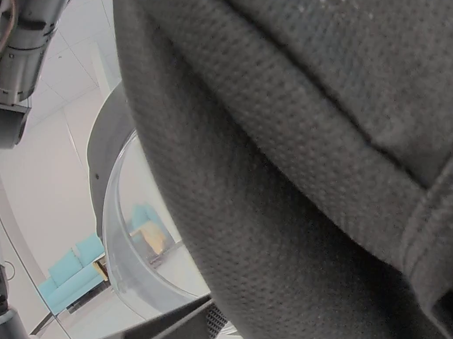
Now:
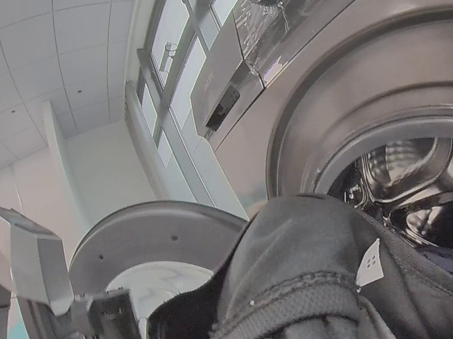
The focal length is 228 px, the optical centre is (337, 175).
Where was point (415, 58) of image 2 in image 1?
out of view
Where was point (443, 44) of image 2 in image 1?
out of view
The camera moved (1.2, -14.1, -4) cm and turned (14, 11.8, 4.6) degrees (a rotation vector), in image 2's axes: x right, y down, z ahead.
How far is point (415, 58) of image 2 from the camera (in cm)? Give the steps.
In image 1: out of view, so can't triangulate
Depth by eye ≈ 14.8 cm
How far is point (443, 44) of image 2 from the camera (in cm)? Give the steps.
In image 1: out of view, so can't triangulate
Depth by eye ≈ 13.3 cm
